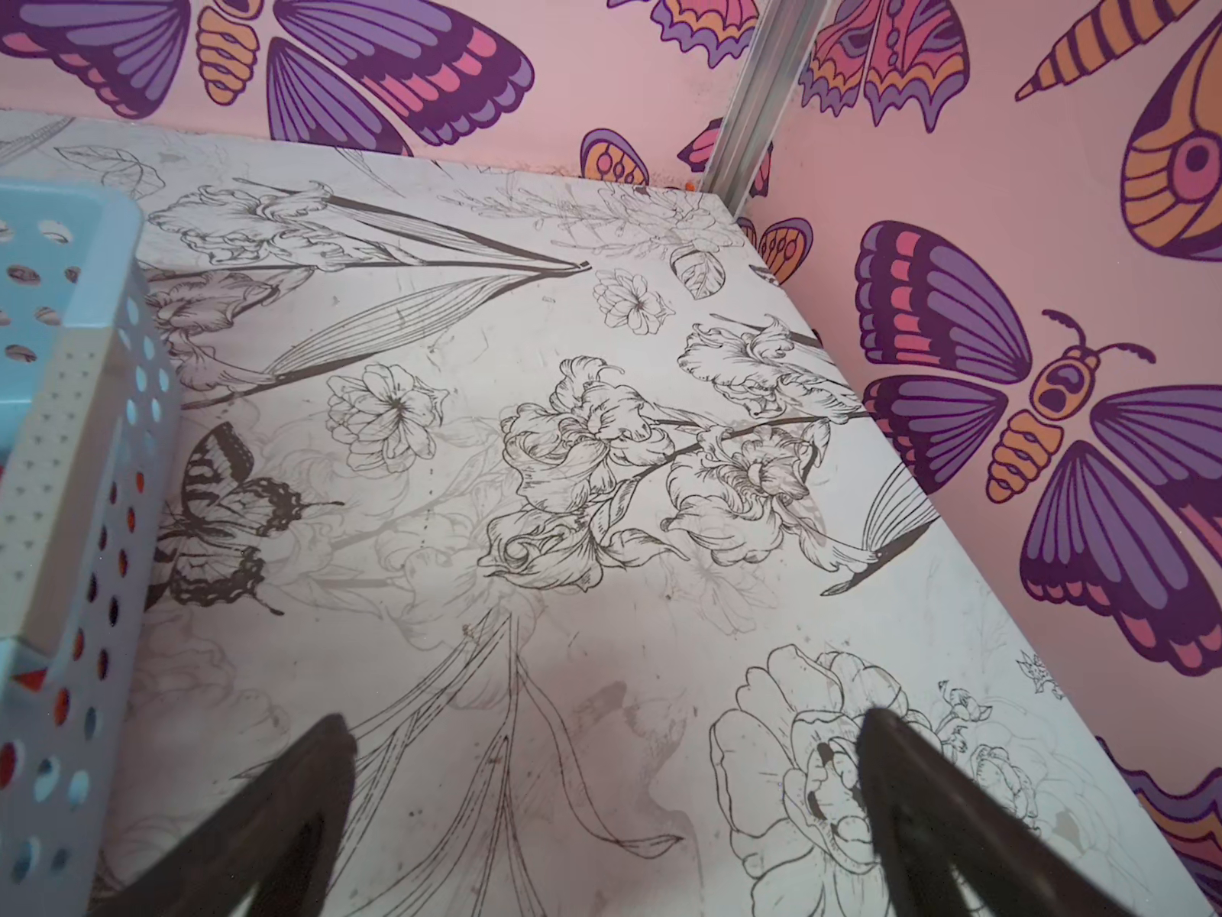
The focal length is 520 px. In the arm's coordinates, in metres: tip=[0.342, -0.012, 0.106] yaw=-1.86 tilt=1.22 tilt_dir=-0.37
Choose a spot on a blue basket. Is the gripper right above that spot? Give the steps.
Blue basket: pixel (20, 335)
Spot straight below the gripper: (542, 834)
Offset right in the picture: about -0.208 m
Offset up in the picture: about 0.126 m
Picture right, in the arm's axes = (cos(yaw), sin(yaw)) = (cos(-1.86), sin(-1.86)) = (-0.285, -0.958)
Picture up, in the arm's axes = (-sin(yaw), cos(yaw)) = (0.958, -0.285)
Move = offset right * picture right + offset up * picture up = -0.208 * (-0.285, -0.958) + 0.126 * (0.958, -0.285) = (0.180, 0.163) m
Target = tip + move = (0.342, -0.012) + (0.180, 0.163) = (0.522, 0.151) m
Length of the move = sqrt(0.180^2 + 0.163^2) = 0.243 m
Lined up (within 0.02 m)? 0.243 >= 0.02, so no
